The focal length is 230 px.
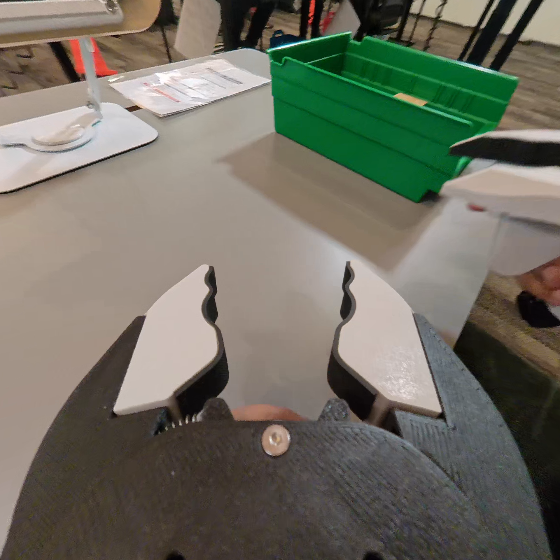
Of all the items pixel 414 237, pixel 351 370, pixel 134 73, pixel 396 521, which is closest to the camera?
pixel 396 521

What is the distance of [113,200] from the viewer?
0.283 metres

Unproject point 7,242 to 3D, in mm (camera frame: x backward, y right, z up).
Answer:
(-238, -276, 38)

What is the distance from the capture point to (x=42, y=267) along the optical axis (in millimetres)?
225

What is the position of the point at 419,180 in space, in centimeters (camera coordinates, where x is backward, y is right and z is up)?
(-29.6, 17.6, 12.6)

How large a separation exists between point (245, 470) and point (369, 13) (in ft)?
12.528

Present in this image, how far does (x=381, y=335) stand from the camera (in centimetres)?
7.9

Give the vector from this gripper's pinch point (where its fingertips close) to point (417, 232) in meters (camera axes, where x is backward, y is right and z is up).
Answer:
(-0.143, 0.169, 0.048)

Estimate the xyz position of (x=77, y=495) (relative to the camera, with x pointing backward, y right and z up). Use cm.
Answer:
(-4.6, -3.9, -4.2)

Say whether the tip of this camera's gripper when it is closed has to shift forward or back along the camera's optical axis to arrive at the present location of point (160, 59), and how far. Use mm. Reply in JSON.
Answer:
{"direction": "forward", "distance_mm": 2448}

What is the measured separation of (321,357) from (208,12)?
2.863 meters

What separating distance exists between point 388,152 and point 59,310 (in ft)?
1.281

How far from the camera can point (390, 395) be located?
62mm

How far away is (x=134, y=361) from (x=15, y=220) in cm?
31.7

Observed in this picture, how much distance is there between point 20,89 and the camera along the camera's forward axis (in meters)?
1.975

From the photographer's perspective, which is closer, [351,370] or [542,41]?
[351,370]

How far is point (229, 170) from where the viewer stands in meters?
0.334

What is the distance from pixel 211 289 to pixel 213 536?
77 millimetres

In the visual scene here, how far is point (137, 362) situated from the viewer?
0.071 m

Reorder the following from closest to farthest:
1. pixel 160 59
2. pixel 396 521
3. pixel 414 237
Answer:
pixel 396 521
pixel 414 237
pixel 160 59

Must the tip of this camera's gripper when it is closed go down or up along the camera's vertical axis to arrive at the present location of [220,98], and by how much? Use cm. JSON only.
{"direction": "up", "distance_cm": 34.9}

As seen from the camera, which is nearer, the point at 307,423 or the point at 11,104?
the point at 307,423

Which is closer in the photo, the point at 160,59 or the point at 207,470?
the point at 207,470

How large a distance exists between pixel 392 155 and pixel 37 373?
0.412m

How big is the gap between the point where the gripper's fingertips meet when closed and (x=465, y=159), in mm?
309

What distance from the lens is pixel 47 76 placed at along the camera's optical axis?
2.158m

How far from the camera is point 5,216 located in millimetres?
257
